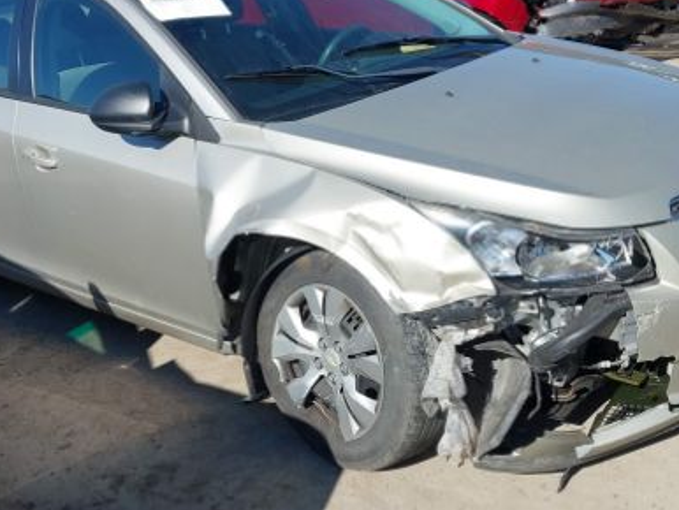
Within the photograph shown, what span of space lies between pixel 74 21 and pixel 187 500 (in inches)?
80.1

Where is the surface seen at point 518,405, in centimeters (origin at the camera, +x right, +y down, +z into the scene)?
(52, 43, 280)

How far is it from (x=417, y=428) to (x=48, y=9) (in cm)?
248

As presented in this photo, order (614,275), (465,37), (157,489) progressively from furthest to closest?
(465,37) > (157,489) > (614,275)

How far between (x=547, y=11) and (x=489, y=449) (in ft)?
18.5

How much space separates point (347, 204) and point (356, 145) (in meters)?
0.23

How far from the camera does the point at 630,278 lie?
2.73m

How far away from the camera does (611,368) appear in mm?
2866

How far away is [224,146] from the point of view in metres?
3.33

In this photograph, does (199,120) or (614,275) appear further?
(199,120)

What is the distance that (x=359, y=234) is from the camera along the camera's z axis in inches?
115

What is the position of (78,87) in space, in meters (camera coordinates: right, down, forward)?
(-1.07, -0.69, 3.95)

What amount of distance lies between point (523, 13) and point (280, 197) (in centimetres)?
516

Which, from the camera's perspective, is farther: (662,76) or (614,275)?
(662,76)

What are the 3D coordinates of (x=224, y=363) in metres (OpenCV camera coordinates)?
(-0.50, 0.47, 4.18)

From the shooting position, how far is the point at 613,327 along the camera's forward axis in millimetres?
2732

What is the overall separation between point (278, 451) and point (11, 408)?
1277 millimetres

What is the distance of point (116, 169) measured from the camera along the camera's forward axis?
3680 mm

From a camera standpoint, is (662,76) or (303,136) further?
(662,76)

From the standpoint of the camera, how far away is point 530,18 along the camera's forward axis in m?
7.81

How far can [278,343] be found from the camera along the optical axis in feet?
10.7

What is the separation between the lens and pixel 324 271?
9.97 ft

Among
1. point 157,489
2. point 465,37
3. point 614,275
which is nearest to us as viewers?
point 614,275
